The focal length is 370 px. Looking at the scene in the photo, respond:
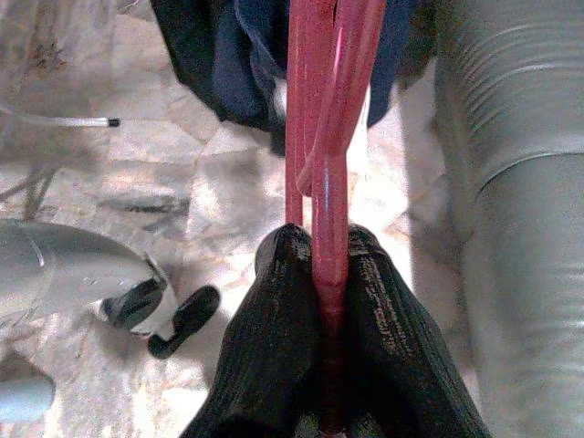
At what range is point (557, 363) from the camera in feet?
1.27

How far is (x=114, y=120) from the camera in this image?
102.3 centimetres

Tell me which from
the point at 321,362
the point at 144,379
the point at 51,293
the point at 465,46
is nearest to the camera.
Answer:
the point at 321,362

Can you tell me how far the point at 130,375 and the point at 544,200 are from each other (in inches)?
30.87

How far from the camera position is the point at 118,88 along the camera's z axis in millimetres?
1077

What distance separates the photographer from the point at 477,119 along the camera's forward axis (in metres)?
0.53

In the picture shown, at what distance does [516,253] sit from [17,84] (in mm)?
1380

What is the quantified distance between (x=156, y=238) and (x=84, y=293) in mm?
482

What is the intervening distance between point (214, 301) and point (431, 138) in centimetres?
63.0

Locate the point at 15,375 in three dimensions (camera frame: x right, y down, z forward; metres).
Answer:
(-0.584, 0.341, 0.783)

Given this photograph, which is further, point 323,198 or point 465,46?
point 465,46

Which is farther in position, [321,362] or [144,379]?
[144,379]

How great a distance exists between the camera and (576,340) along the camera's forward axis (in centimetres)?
37.9

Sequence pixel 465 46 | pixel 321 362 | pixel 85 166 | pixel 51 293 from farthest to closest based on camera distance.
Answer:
pixel 85 166 → pixel 465 46 → pixel 51 293 → pixel 321 362

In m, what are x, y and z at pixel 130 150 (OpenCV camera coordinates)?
(-0.424, -0.171, 0.973)

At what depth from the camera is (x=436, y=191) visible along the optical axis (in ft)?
2.78

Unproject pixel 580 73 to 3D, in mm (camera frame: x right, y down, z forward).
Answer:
(374, -183, 476)

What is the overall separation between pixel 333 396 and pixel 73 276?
0.36 meters

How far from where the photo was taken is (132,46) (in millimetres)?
1153

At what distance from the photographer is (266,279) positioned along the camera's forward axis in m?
0.07

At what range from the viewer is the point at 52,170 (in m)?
0.97

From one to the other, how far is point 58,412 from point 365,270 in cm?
91.8

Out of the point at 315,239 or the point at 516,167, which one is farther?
the point at 516,167
